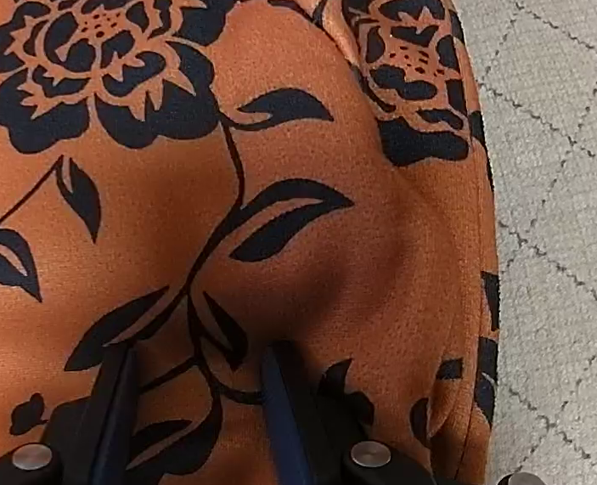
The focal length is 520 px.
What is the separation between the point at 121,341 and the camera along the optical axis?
0.113 m

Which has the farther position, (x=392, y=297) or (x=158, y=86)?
(x=158, y=86)

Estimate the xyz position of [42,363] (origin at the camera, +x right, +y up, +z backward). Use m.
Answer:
(-0.062, -0.031, -0.116)

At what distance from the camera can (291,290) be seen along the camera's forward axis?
0.353ft

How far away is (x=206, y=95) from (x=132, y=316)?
54mm

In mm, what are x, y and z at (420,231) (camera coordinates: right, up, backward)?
(25, 2, -103)

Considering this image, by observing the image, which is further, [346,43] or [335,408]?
[346,43]

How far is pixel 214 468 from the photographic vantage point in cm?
10.4

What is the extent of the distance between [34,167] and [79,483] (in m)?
0.085

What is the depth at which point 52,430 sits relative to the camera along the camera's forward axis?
0.274 ft

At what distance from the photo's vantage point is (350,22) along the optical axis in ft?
0.395

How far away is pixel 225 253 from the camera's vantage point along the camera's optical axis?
0.112 m

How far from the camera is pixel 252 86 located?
117mm

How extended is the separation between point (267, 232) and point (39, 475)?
0.065 metres

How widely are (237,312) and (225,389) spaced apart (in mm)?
17

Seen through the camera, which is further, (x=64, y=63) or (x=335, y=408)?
(x=64, y=63)

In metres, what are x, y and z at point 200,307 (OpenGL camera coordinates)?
(-0.021, -0.014, -0.112)

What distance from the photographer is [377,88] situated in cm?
11.7

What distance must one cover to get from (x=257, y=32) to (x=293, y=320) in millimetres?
69

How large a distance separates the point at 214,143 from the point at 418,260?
2.04 inches

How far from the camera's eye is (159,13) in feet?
0.419
